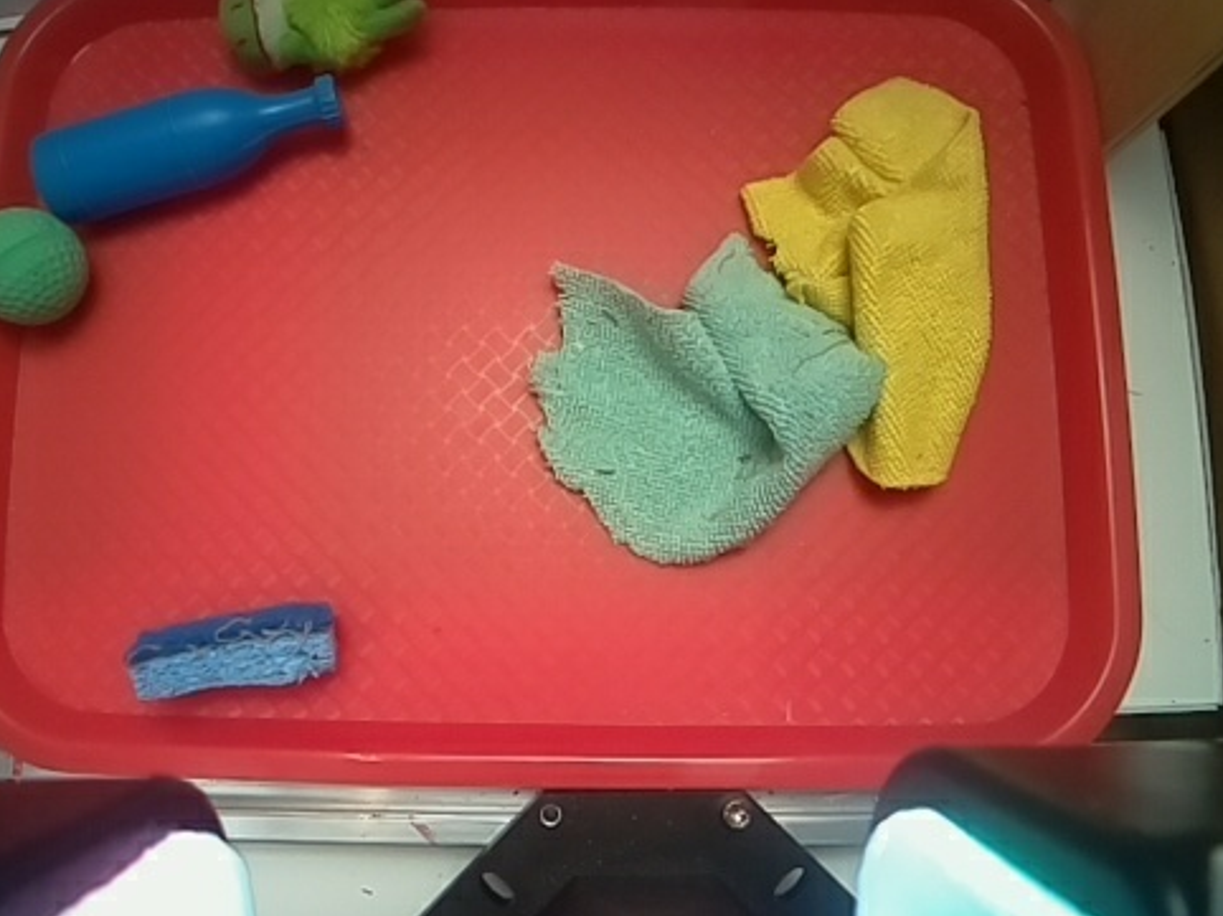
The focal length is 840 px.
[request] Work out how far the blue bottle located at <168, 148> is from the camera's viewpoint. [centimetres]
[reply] 28.4
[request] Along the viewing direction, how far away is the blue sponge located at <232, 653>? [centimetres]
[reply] 26.1
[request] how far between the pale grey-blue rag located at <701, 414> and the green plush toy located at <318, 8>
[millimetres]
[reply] 195
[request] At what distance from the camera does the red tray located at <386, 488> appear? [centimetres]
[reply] 28.9
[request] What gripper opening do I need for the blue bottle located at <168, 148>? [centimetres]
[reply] 3.3
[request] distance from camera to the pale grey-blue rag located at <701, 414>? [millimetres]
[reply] 280
